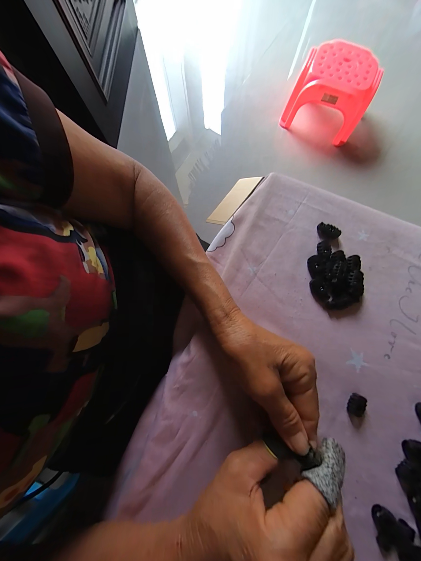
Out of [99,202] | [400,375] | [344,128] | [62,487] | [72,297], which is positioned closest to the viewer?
[72,297]

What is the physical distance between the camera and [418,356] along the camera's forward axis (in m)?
0.225

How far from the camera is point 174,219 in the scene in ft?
0.737

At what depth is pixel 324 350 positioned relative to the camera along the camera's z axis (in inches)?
8.92

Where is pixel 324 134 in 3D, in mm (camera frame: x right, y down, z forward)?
(635, -815, 1087)

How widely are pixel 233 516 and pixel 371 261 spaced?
29.4 cm

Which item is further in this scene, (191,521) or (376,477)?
(376,477)

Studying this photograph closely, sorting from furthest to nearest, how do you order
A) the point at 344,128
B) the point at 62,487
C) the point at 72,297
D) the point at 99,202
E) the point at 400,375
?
1. the point at 344,128
2. the point at 62,487
3. the point at 400,375
4. the point at 99,202
5. the point at 72,297

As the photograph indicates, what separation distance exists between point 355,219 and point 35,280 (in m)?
0.346

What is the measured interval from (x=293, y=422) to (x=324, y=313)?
0.129 m

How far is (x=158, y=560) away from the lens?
14.8 cm

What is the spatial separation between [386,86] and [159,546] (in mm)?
2141

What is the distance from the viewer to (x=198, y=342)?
9.16 inches

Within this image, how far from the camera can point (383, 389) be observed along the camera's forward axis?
0.714 feet

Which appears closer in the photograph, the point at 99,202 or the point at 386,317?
the point at 99,202

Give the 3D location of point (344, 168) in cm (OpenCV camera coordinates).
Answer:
(65.5, -54.8, 95.7)

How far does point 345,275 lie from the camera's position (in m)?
0.229

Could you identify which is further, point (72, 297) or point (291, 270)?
point (291, 270)

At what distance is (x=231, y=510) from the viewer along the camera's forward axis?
14.2cm

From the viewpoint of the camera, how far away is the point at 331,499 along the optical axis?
133mm

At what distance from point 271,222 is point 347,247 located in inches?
4.08

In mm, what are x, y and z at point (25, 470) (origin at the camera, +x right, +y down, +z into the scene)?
(-134, 139, 142)

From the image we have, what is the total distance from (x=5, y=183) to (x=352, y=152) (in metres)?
1.216
